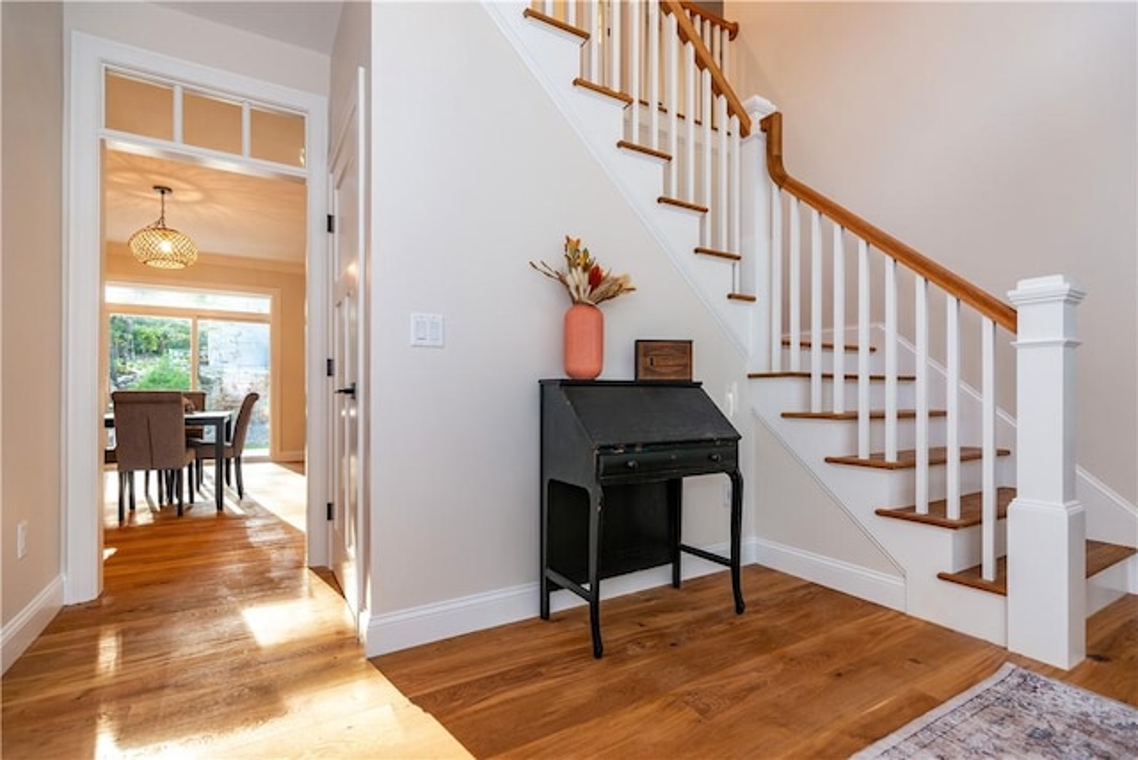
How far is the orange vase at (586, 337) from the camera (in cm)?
219.7
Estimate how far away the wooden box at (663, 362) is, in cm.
250.0
